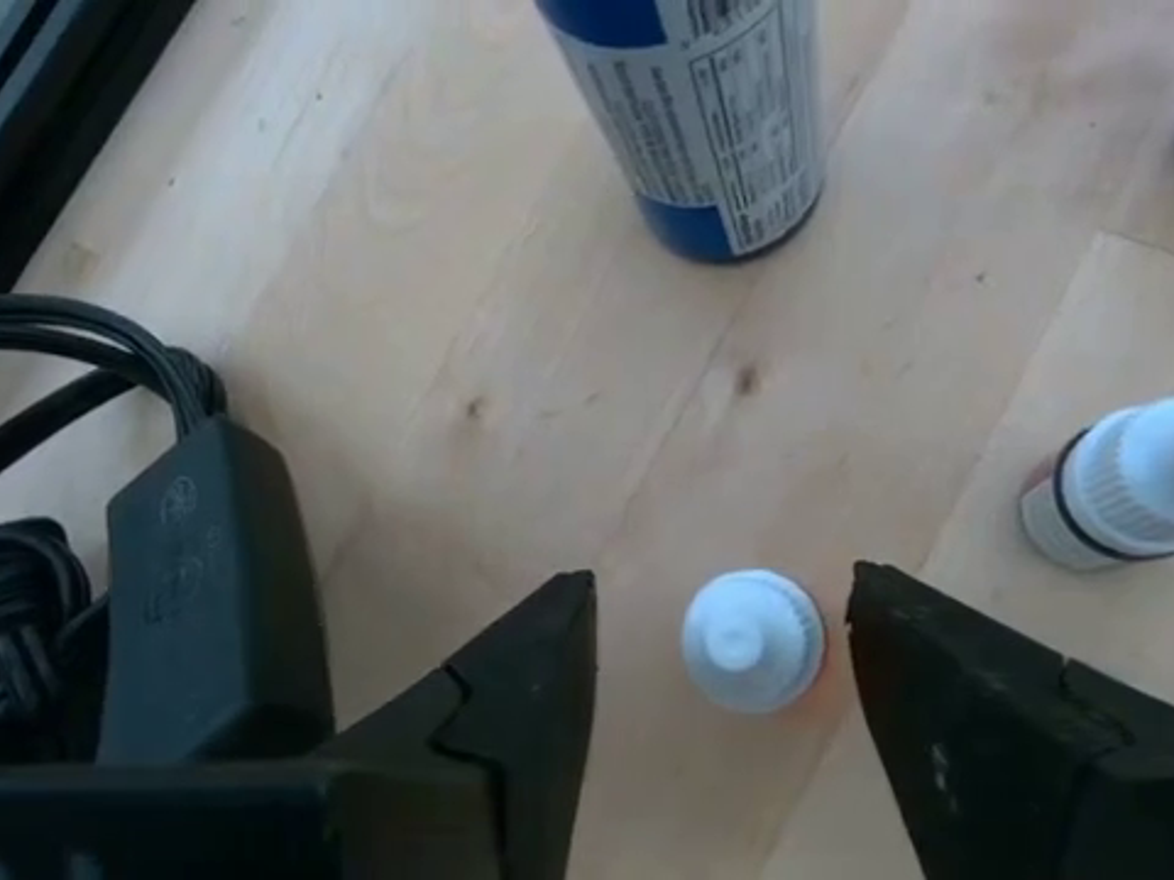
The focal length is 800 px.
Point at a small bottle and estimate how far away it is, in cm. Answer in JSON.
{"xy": [752, 644], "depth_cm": 9.0}
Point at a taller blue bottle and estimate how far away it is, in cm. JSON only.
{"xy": [693, 111], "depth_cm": 10.0}
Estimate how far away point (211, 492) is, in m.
0.111
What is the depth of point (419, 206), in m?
0.161
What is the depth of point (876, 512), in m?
0.128
